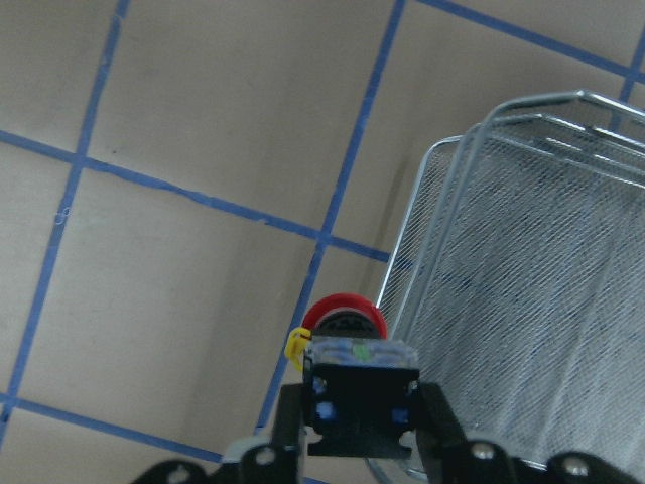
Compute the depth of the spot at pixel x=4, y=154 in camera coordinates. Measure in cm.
42.9 centimetres.
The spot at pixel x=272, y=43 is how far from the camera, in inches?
16.9 inches.
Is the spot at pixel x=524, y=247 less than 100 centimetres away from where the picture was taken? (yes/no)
Yes.
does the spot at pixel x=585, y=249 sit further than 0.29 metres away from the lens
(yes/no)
Yes.
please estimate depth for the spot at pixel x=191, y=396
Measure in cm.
45.8 centimetres.
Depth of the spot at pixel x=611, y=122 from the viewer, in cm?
44.8 centimetres.
